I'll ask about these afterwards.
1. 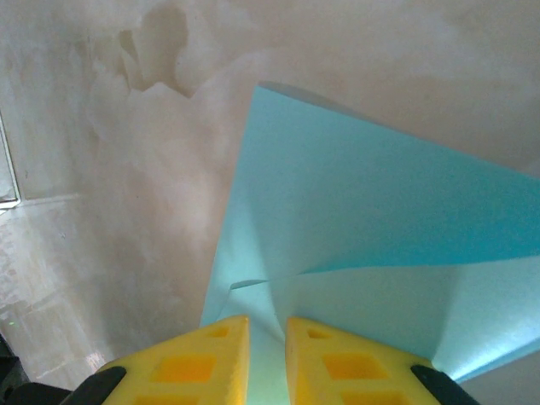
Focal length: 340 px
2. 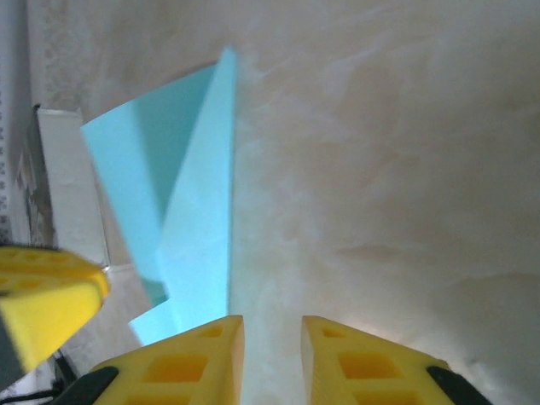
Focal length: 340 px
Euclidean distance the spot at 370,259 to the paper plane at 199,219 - 3.4 inches.
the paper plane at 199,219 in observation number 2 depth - 6.5 inches.
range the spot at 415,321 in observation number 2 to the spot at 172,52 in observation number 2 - 7.5 inches.
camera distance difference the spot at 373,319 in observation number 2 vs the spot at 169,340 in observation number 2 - 1.5 inches.
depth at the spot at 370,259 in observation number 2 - 4.4 inches.
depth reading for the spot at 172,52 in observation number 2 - 7.9 inches.
